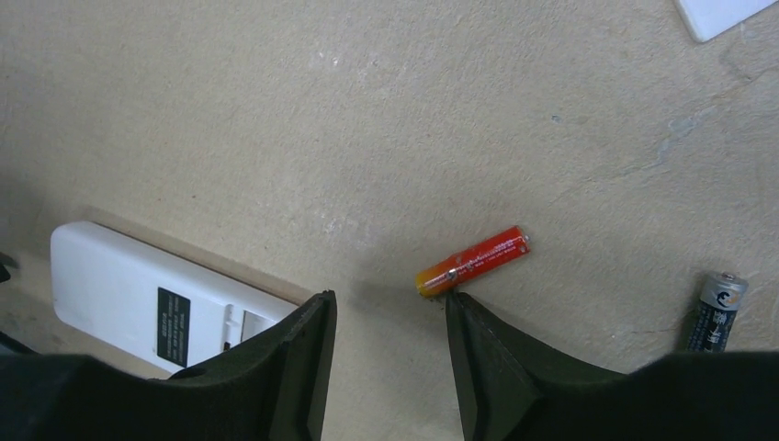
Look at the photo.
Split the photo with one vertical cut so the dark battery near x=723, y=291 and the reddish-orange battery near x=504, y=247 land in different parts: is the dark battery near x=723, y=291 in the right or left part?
right
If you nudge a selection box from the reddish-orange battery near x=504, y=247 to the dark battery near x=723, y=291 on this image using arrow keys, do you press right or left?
right
